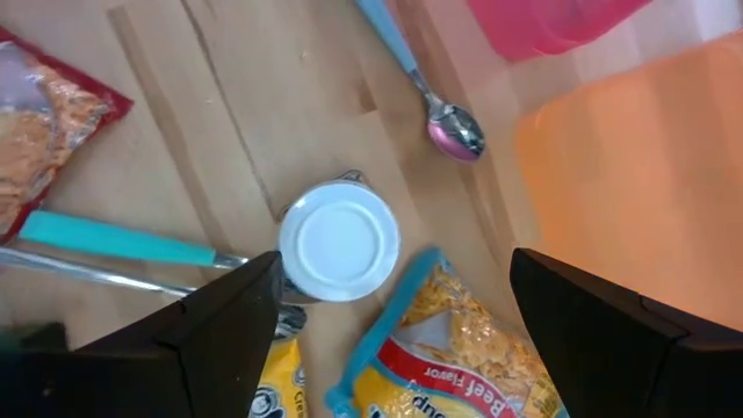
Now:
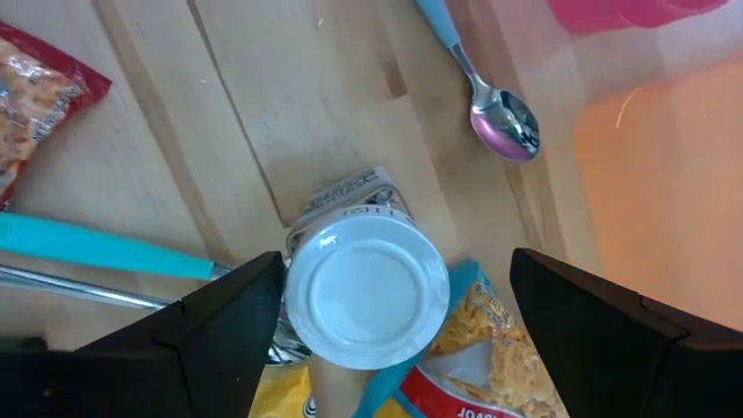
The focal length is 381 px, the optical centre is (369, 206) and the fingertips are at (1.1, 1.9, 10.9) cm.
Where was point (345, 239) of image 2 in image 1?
[323, 201]
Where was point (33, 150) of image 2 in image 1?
[68, 157]
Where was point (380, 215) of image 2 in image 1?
[352, 184]
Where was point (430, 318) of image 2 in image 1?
[385, 260]
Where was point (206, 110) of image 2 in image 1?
[211, 125]
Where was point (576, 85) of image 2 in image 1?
[513, 100]
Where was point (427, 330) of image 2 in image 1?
[383, 269]
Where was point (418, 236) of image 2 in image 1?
[380, 204]
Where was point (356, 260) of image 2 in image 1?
[332, 219]
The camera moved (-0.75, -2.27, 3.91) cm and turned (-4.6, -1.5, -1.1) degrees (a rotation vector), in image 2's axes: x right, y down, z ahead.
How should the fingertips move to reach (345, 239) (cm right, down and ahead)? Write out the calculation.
Match in image 1: (323, 201)
Lens distortion: small
Corrected for the turn = (323, 201) rotated by (4.6, 1.5, 1.1) degrees = (333, 170)
Shift in y = 170 − 239 = -69 px
Pixels from centre = 170 − 206 = -36 px
Depth = (focal length × move down − pixels from centre × move ahead) ÷ shift = (381 × (-2.27) − (-36) × 3.91) ÷ (-69) = (-864.87 − (-140.76)) ÷ (-69) = -724.11 ÷ (-69) = 10.5 cm
Right of the camera = (x − centre x) × depth ÷ focal length = (345 − 369) × 10.5 ÷ 381 = -0.7 cm
Down from the camera = (y − centre y) × depth ÷ focal length = (239 − 206) × 10.5 ÷ 381 = 0.9 cm
From the fingertips = (right, down, depth) − fingertips = (-0.7, 0.9, 10.5) − (1.1, 1.9, 10.9) = (-1.8, -1.0, -0.4) cm
Between the fingers? maybe
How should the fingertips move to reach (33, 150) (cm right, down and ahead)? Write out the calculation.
Match in image 1: (68, 157)
Lens distortion: small
Corrected for the turn = (68, 157) rotated by (4.6, 1.5, 1.1) degrees = (81, 121)
Shift in x = 81 − 33 = 48 px
Pixels from centre = 81 − 369 = -288 px
Depth = (focal length × move right − pixels from centre × move ahead) ÷ shift = (381 × (-0.75) − (-288) × 3.91) ÷ 48 = (-285.75 − (-1126.08)) ÷ 48 = 840.33 ÷ 48 = 17.5 cm
Right of the camera ≈ -15.7 cm
Down from the camera ≈ -2.6 cm
From the fingertips = (right, down, depth) − fingertips = (-15.7, -2.6, 17.5) − (1.1, 1.9, 10.9) = (-16.8, -4.5, 6.6) cm
Between the fingers? no
